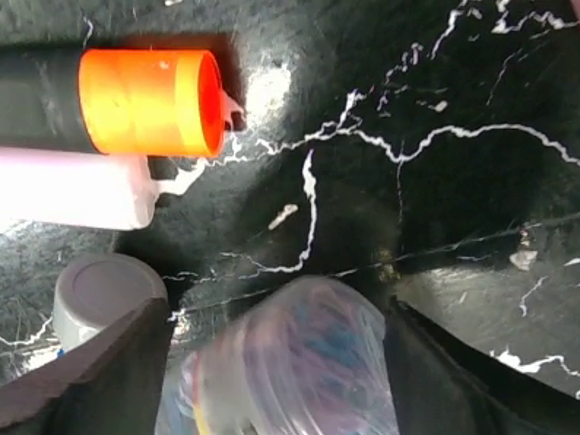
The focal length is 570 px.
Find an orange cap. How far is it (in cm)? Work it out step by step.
Position in the image: (154, 102)
Edge pixels: (81, 102), (224, 102)
Size in pixels = 224 - 81 = 143 px
Physical size: about 3.5 cm
Distance = focal length * physical size / size in pixels = 570 * 3.5 / 143 = 14.0 cm
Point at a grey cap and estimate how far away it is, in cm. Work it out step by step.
Position in the image: (105, 285)
Edge pixels: (53, 315), (146, 265)
Size in pixels = sqrt((146 - 53)^2 + (315 - 265)^2) = 106 px
Physical size: about 3.1 cm
Distance = focal length * physical size / size in pixels = 570 * 3.1 / 106 = 16.7 cm
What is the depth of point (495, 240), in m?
0.15
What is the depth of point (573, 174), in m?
0.14
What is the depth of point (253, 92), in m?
0.15
